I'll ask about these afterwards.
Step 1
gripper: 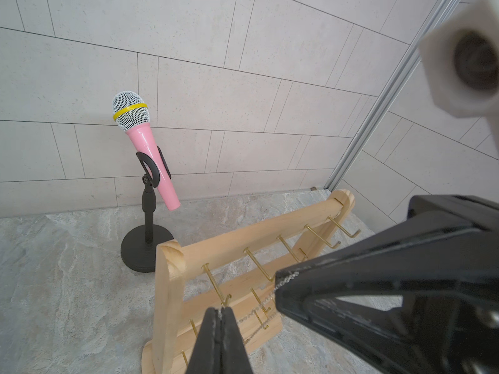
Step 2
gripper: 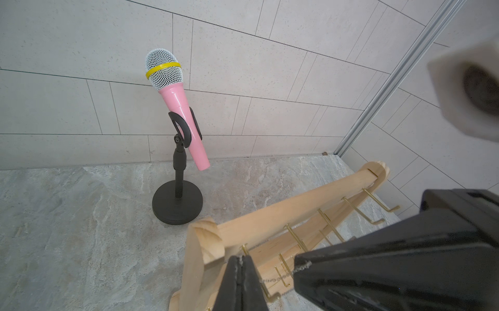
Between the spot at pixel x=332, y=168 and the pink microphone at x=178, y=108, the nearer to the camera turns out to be the pink microphone at x=178, y=108.
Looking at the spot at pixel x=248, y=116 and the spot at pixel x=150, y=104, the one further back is the spot at pixel x=248, y=116.
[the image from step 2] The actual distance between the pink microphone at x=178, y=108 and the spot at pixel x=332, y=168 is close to 62.1 cm.
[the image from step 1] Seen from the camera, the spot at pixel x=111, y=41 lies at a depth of 33.1 cm.
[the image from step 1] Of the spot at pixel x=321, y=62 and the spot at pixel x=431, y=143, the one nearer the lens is the spot at pixel x=321, y=62.
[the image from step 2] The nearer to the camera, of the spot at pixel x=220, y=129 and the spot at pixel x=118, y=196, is the spot at pixel x=118, y=196.
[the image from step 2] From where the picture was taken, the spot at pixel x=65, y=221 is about 32.6 cm away.
